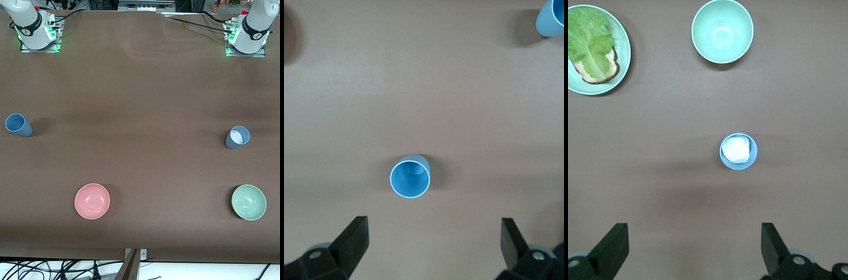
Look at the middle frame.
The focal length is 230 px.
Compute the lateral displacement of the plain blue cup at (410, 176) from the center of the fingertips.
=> Left: 8.2 centimeters
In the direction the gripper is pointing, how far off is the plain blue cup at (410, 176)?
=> 35.4 centimeters
